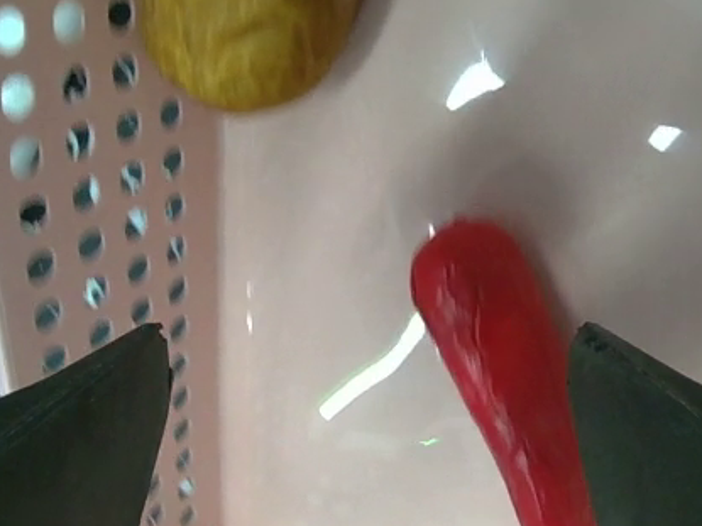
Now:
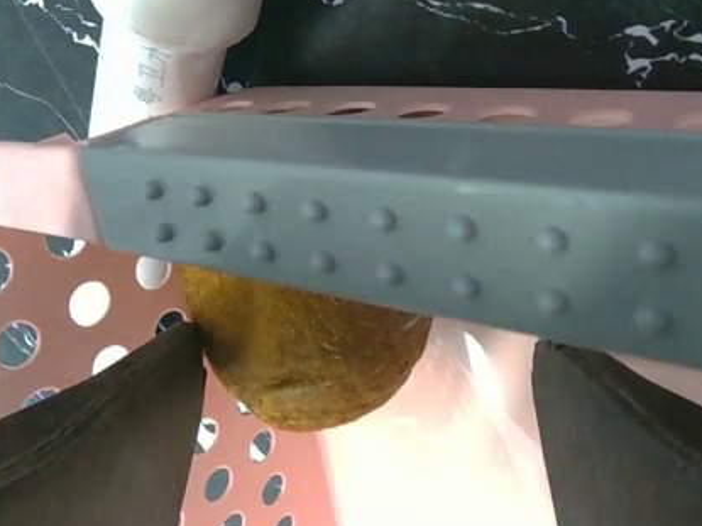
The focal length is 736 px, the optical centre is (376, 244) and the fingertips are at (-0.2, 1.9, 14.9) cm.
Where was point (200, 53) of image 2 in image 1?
out of view
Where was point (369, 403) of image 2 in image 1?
[305, 72]
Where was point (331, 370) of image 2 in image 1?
[291, 14]
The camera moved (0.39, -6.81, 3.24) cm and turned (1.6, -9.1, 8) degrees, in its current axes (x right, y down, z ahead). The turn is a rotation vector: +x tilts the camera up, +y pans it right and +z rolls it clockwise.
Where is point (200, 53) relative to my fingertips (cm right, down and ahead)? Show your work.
Match in image 1: out of view, so can't triangulate
Depth by eye ≈ 13.4 cm
Right of the camera = (x - centre x) · depth / focal length = (200 - 376) · 13.4 / 736 = -3.2 cm
Down from the camera = (y - centre y) · depth / focal length = (53 - 244) · 13.4 / 736 = -3.5 cm
From the fingertips = (right, down, depth) - fingertips = (-3.2, -3.5, 13.4) - (-0.2, 1.9, 14.9) = (-3.0, -5.4, -1.5) cm
Between the fingers? no
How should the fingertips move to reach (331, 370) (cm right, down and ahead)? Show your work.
Match in image 1: (291, 14)
Lens distortion: small
With the camera's turn undone = (291, 14) rotated by (-1.6, 9.1, -8) degrees = (379, 44)
Shift in y = 44 - 370 = -326 px
Pixels from centre = 44 - 244 = -200 px
Depth = (focal length · move down - pixels from centre · move ahead) / shift = (736 · (-6.81) - (-200) · 3.24) / (-326) = (-5012.16 - (-648)) / (-326) = -4364.16 / (-326) = 13.4 cm
Right of the camera = (x - centre x) · depth / focal length = (331 - 376) · 13.4 / 736 = -0.8 cm
Down from the camera = (y - centre y) · depth / focal length = (370 - 244) · 13.4 / 736 = 2.3 cm
From the fingertips = (right, down, depth) - fingertips = (-0.8, 2.3, 13.4) - (-0.2, 1.9, 14.9) = (-0.6, 0.4, -1.5) cm
Between the fingers? yes
